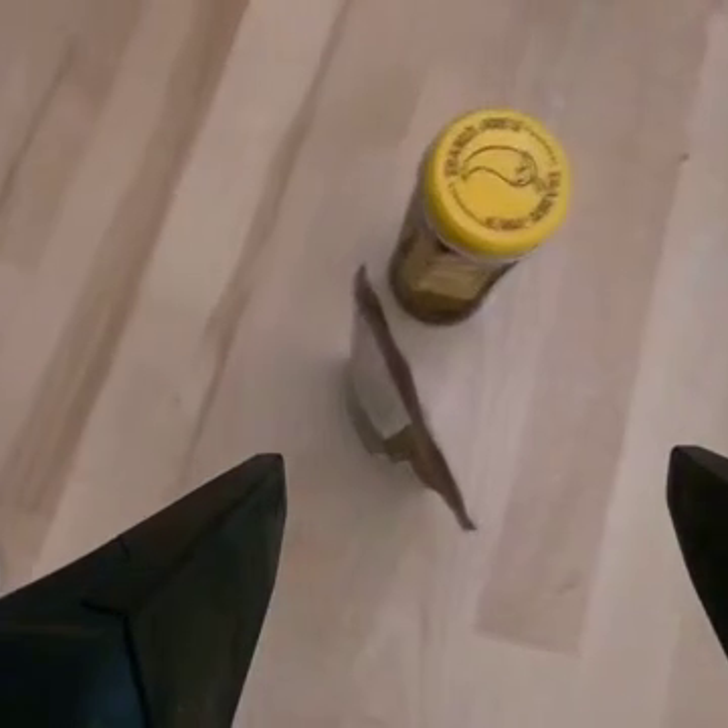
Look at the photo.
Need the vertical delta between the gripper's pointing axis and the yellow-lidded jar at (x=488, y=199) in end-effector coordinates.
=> Estimate: 3.3 centimeters up.
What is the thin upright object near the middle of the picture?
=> A standing pouch or packet, seen from above
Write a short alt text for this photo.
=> Gripper above two items on a wooden surface
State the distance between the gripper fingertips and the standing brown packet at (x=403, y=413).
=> Around 9.4 centimeters, I'd say.
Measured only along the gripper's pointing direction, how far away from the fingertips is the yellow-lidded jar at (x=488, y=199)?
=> 11.7 centimeters in the pointing direction.
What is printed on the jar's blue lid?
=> The lid is yellow, not blue, and it has dark lettering around a curved design.
